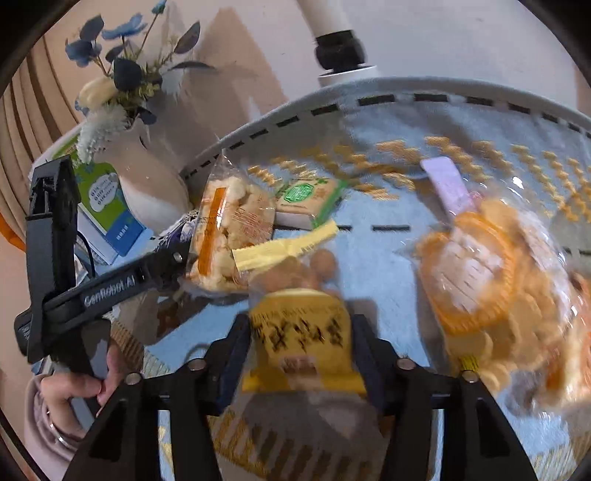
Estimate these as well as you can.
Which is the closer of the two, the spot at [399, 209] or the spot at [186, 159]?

The spot at [399, 209]

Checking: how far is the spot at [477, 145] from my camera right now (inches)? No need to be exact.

About 5 in

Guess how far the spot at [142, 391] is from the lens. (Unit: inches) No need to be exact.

About 2 in

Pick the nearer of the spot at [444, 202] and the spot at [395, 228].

The spot at [444, 202]

